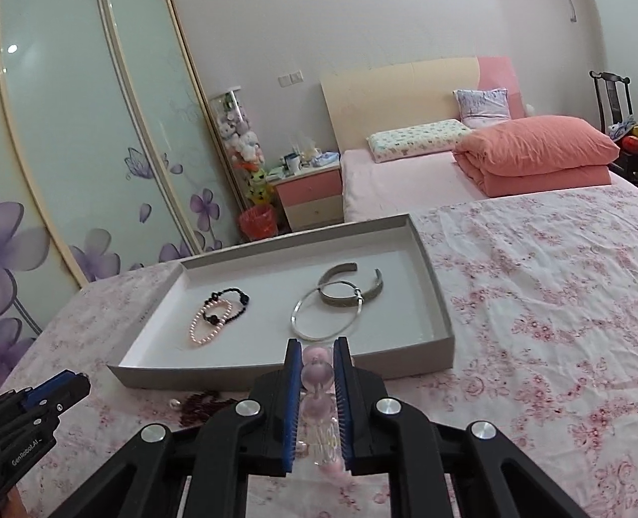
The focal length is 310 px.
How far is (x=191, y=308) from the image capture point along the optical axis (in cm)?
37.0

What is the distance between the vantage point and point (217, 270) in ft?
1.361

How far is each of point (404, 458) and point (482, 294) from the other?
24.0 centimetres

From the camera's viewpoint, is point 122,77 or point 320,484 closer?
point 320,484

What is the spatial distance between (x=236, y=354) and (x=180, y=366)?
2.55 inches

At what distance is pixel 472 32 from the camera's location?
1.620 metres

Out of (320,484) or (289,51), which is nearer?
(320,484)

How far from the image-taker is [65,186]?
2.880ft

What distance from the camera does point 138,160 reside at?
1344 mm

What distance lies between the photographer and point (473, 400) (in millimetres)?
172

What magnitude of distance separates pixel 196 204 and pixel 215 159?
533mm

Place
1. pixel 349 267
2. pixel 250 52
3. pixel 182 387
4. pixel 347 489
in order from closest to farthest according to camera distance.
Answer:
pixel 347 489 → pixel 182 387 → pixel 349 267 → pixel 250 52

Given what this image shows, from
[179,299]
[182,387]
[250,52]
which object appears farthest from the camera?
[250,52]

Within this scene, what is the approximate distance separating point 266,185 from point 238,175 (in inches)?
9.41

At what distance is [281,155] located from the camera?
2.259m

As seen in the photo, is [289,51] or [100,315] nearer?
[100,315]

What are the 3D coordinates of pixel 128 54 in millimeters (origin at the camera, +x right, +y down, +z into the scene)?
(-1067, -1168, 1215)

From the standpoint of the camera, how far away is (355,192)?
4.750 ft

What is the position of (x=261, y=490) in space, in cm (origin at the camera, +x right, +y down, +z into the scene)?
(-3.7, 14.8, 15.6)

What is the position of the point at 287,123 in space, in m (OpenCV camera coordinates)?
(-0.232, -1.007, 2.131)

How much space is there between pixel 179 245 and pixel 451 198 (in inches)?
54.79

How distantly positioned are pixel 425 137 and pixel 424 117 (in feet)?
1.321

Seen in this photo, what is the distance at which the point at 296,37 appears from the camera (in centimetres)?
179.7
